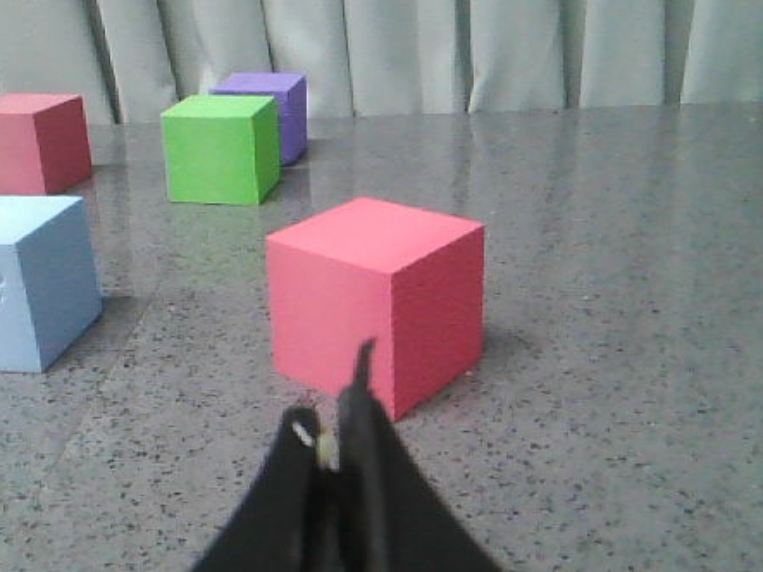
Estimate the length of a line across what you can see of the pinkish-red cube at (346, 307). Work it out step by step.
True size ≈ 8.4 cm
Edge pixels: (269, 305), (482, 311)
Size in the image = √((482 − 269)² + (311 − 305)²) = 213 px
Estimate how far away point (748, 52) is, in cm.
71.8
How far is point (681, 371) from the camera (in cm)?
32.6
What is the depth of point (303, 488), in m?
0.09
